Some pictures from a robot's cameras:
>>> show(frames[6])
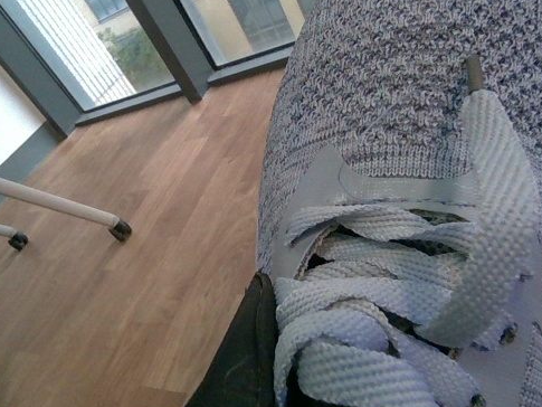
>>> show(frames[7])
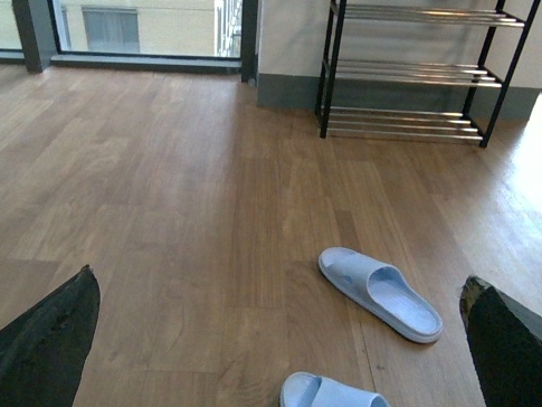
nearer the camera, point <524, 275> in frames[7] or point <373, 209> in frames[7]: point <524, 275> in frames[7]
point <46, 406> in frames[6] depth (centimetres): 85.2
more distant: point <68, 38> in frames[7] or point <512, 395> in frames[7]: point <68, 38> in frames[7]
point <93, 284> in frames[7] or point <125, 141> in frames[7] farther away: point <125, 141> in frames[7]
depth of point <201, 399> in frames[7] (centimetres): 60.5
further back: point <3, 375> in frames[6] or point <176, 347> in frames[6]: point <3, 375> in frames[6]
